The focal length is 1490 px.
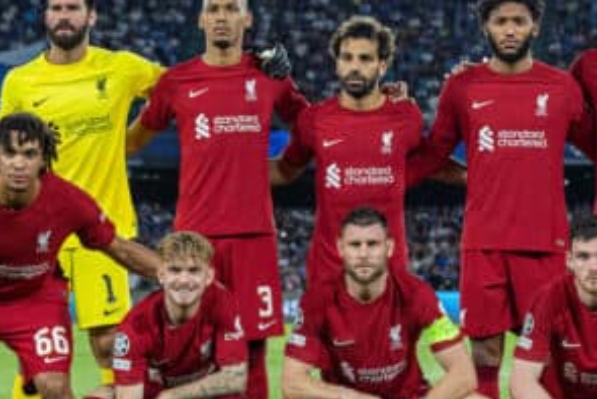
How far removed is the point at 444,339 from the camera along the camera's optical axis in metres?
6.16

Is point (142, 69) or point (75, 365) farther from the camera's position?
point (75, 365)

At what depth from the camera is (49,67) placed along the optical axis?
24.8ft

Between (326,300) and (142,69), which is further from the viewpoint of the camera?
(142,69)

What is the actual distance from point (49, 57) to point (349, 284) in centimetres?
225

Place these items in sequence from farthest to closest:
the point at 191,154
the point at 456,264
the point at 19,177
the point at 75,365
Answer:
the point at 456,264 > the point at 75,365 > the point at 191,154 > the point at 19,177

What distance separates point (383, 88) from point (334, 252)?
872mm

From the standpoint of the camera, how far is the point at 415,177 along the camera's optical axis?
7.42 metres

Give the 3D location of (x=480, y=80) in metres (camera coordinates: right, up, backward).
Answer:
(0.88, 0.58, -7.20)

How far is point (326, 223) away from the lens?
718 centimetres

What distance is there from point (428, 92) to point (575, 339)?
25.1 meters

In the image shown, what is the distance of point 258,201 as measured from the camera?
7.30 m

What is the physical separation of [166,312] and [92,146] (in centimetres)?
137

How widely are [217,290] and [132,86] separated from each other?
1603 mm

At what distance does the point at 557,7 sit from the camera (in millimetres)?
33439

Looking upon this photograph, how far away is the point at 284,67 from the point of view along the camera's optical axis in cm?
738

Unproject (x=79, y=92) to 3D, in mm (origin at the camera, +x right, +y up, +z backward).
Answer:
(-1085, 533, -7468)

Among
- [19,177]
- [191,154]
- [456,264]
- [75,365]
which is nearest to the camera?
[19,177]

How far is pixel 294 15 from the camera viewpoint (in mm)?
33692

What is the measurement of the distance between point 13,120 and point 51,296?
0.86 m

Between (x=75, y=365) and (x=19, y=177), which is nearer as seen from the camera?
(x=19, y=177)

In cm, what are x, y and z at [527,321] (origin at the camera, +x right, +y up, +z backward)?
(96, -51, -621)

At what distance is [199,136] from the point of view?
24.0 feet
